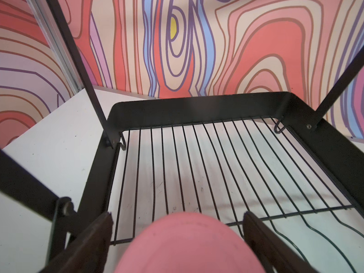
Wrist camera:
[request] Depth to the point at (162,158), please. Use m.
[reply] 0.216 m
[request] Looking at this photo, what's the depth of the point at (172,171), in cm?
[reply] 20.3 cm
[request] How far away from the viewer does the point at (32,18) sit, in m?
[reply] 0.298 m
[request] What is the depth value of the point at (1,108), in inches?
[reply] 11.1 in
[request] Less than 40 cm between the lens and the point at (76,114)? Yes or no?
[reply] yes
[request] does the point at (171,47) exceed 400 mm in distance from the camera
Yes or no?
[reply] no
